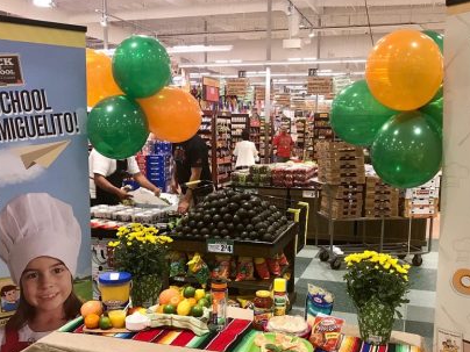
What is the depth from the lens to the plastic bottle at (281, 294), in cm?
275.8
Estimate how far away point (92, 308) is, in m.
2.785
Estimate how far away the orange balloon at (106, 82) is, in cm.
327.7
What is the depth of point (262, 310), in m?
2.855
